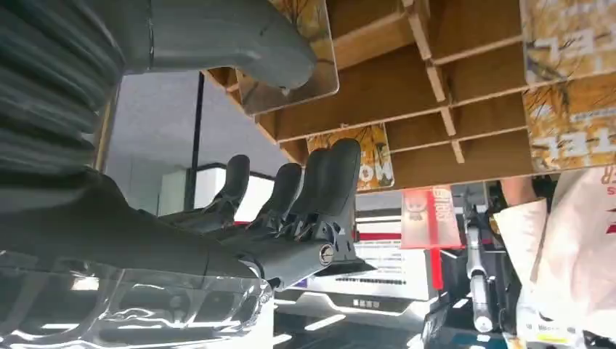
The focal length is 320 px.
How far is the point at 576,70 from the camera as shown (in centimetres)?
11.1

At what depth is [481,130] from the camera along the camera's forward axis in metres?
0.16

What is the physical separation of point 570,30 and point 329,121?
109 millimetres

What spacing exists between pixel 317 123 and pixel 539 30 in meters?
0.11

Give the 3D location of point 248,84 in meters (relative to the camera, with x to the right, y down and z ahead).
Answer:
(-0.029, -0.044, 0.148)

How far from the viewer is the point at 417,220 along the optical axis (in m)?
0.45

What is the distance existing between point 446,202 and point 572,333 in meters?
1.79

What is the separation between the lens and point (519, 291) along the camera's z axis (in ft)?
5.62

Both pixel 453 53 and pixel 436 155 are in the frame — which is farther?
pixel 436 155

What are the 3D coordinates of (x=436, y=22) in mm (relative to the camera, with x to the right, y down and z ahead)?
(57, -68, 138)

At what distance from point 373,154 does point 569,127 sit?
94 millimetres

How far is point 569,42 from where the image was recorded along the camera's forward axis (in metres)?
0.11

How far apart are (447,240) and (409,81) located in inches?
13.22

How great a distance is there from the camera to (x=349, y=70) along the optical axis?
0.601 ft

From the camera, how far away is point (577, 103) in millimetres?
140

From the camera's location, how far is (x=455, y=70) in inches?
6.10

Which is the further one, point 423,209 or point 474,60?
point 423,209

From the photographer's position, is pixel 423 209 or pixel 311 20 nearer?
pixel 311 20

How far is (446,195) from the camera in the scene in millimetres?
449

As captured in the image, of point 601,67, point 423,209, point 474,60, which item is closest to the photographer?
point 601,67

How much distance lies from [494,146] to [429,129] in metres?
0.04

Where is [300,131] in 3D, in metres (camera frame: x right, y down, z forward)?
(-0.005, -0.027, 0.190)

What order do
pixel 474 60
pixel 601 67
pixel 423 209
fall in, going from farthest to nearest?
pixel 423 209 → pixel 474 60 → pixel 601 67
